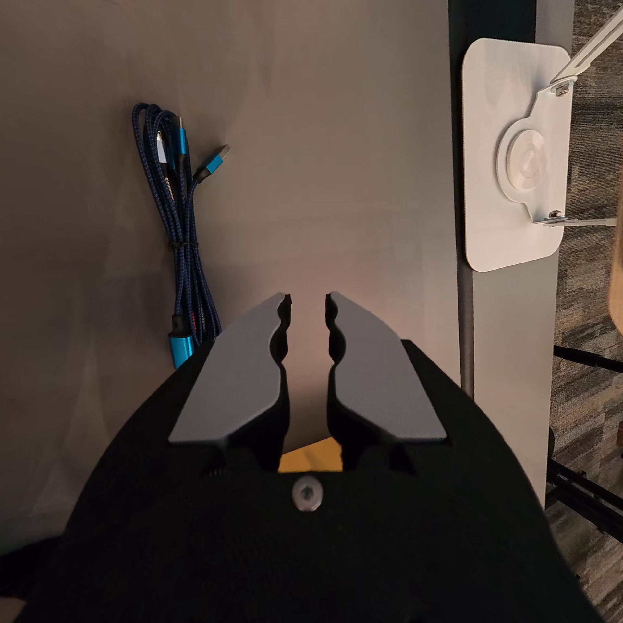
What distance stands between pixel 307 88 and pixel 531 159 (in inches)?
10.17

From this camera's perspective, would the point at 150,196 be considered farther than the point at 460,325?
No

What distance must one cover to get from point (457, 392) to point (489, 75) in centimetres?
34.7

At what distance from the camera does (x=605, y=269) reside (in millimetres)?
1633

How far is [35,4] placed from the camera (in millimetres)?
153

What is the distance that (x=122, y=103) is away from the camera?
0.568 feet

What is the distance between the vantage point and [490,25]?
10.09 inches

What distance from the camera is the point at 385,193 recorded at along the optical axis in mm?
249

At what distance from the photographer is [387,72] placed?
0.230 m

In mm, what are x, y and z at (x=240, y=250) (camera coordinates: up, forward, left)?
(50, 214, 58)

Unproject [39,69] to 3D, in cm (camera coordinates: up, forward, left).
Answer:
(14.6, 15.8, 16.4)

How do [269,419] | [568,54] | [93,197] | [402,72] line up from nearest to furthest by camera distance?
[269,419]
[93,197]
[402,72]
[568,54]

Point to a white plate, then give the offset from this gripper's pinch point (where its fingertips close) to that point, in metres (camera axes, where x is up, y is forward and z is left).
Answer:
[512, 162], offset (0.154, 0.135, -0.217)

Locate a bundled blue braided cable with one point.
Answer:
(182, 242)

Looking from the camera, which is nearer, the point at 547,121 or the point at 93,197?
the point at 93,197

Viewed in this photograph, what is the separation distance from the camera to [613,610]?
2539 millimetres

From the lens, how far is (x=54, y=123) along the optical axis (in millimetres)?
164

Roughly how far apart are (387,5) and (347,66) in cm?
6.4

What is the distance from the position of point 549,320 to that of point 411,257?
258mm
